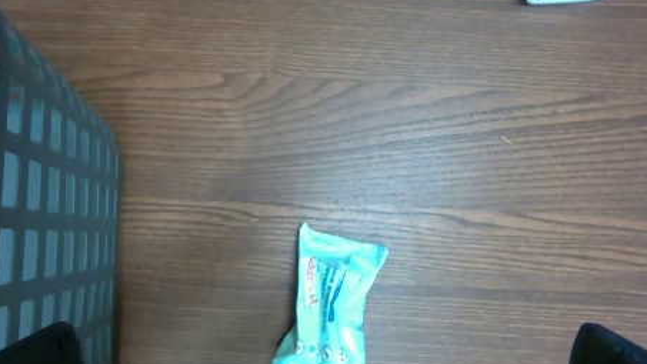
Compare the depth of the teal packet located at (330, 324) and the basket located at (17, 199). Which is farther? I'd go with the teal packet.
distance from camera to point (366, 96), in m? It's 0.451 m away.
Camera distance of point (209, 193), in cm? Looks like 43.2 cm.
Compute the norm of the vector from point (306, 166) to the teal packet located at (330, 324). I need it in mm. I'd say 145 mm.
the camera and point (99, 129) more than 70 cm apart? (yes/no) no
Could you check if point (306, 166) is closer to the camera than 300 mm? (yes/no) no
